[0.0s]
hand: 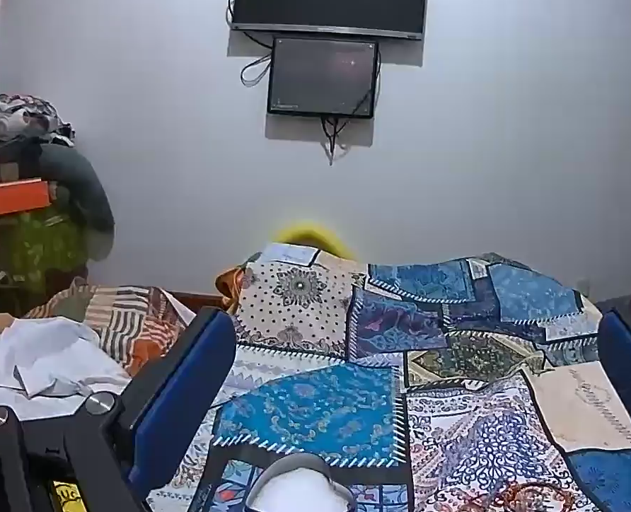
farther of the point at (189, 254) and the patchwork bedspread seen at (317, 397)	The point at (189, 254)
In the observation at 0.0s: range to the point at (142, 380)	0.09 m
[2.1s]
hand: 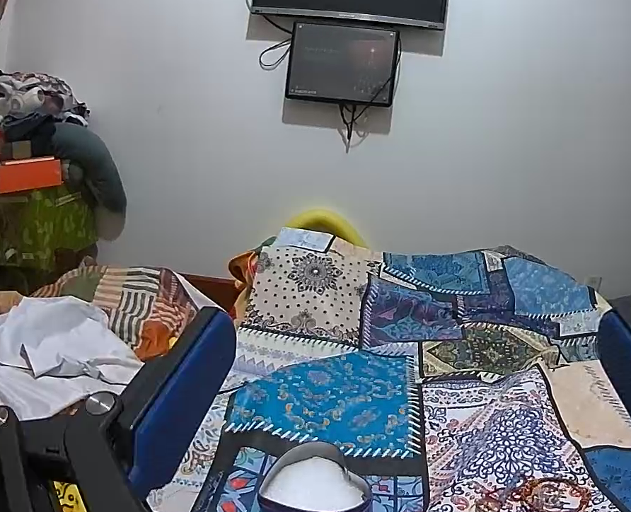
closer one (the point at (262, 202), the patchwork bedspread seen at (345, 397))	The patchwork bedspread seen at (345, 397)
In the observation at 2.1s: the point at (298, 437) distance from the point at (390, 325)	0.43 m
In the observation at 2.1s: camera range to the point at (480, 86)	1.50 m
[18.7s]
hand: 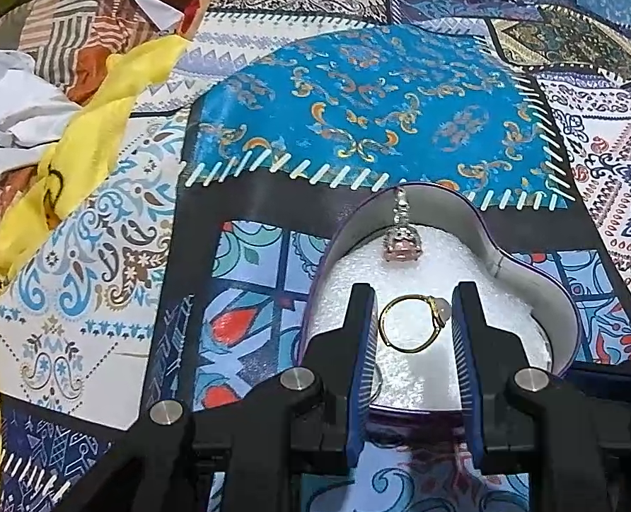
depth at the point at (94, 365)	0.19 m
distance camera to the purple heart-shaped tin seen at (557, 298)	0.14 m
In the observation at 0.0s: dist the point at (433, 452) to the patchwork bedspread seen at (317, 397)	0.17 m
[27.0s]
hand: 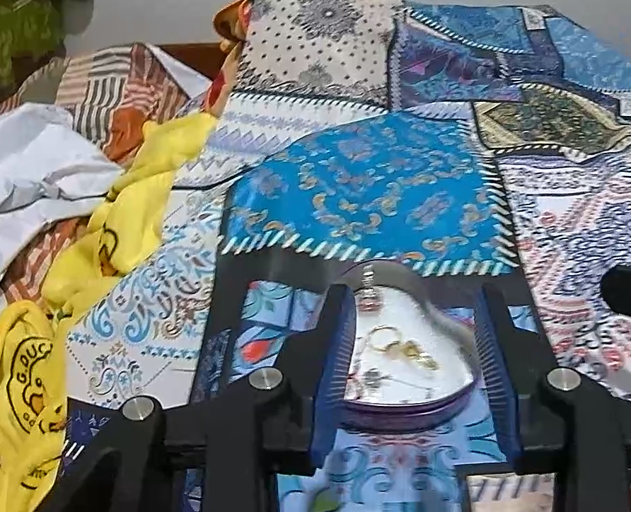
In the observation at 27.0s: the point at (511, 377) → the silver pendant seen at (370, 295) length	0.17 m
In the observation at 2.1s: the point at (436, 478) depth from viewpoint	0.39 m
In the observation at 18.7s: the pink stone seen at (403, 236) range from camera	0.17 m
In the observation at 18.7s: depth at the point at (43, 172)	0.32 m
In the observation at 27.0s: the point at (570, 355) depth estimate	0.22 m
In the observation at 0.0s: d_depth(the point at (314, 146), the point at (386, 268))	0.53 m
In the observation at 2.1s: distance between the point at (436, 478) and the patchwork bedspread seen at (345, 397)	0.17 m
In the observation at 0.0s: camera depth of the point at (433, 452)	0.45 m
